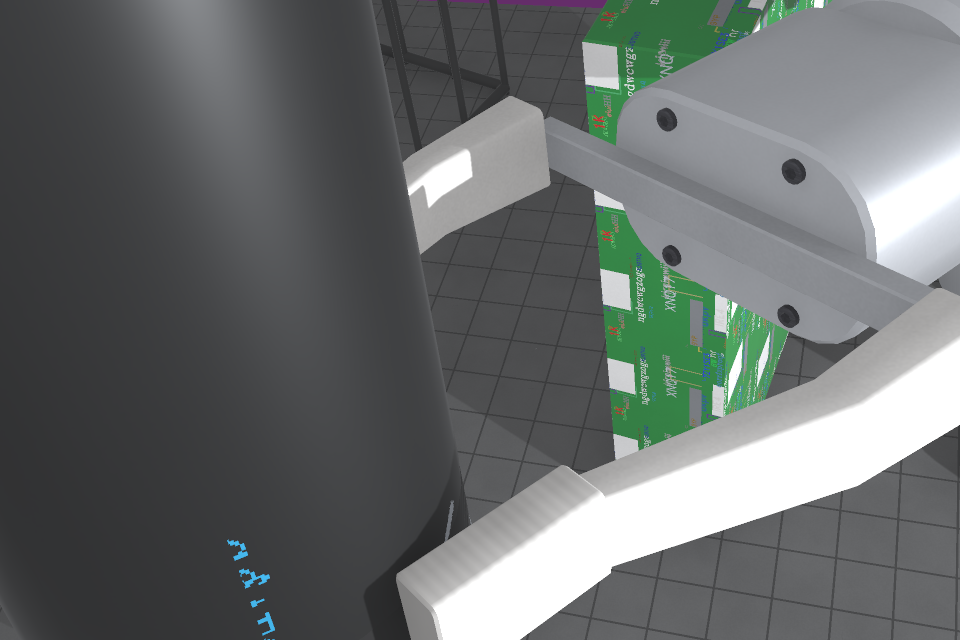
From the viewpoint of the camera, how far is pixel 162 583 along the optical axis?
5.87 inches

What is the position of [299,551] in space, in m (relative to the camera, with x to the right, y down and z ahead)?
(-0.024, 0.031, 0.154)

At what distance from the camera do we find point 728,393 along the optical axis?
520mm

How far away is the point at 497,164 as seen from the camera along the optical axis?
27.1cm

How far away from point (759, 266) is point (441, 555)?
102 mm

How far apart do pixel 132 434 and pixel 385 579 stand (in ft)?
0.160

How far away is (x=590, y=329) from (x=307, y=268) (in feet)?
1.850

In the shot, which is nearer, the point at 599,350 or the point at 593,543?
the point at 593,543

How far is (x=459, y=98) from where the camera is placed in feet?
2.633

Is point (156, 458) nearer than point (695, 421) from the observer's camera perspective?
Yes

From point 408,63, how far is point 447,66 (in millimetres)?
40

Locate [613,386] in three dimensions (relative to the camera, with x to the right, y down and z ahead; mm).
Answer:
(62, 31, 539)

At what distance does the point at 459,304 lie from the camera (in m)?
0.721

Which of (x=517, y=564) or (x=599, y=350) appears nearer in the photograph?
(x=517, y=564)

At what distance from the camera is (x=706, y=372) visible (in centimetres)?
50.3

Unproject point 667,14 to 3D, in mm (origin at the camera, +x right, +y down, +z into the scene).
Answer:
(65, -105, 401)

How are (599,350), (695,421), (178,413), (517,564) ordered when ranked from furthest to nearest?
(599,350) > (695,421) > (517,564) > (178,413)

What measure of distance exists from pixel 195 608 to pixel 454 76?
2.192 feet

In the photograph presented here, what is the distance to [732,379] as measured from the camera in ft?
1.709

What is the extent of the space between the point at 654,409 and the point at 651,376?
0.024 meters

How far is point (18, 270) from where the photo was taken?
120 millimetres

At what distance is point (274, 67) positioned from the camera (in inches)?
4.84

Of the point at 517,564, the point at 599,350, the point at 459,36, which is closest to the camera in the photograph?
the point at 517,564
